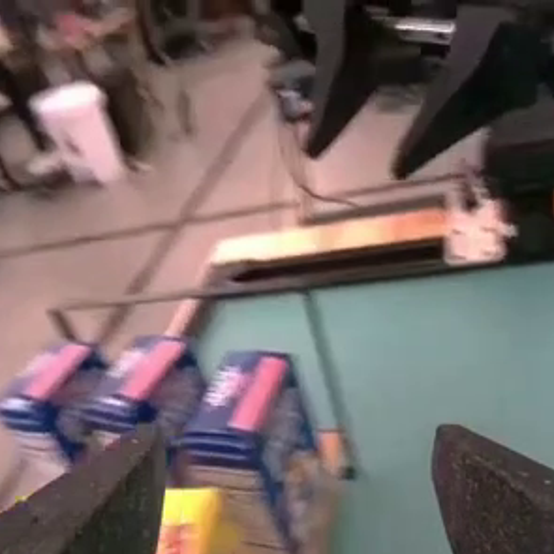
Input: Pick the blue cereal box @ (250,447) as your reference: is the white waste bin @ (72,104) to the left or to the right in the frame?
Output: Left.
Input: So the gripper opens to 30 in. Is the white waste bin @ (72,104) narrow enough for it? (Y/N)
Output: Y.
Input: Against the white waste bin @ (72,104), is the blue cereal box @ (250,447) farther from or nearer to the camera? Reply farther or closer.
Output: Closer.
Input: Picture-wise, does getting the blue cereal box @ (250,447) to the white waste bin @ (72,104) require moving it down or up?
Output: Up.
